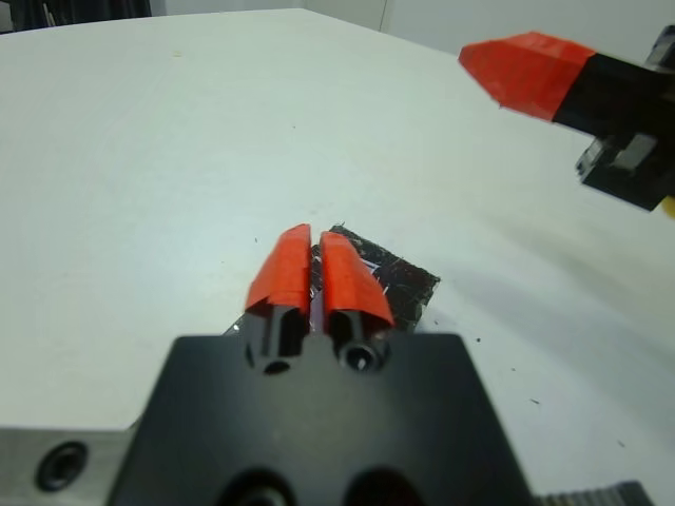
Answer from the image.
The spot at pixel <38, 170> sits nineteen centimetres from the camera.
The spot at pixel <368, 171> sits twenty-five centimetres from the camera.
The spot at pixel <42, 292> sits fourteen centimetres from the camera.
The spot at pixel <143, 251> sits sixteen centimetres from the camera.
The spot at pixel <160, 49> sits thirty-nine centimetres from the camera.
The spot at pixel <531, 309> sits seventeen centimetres from the camera.
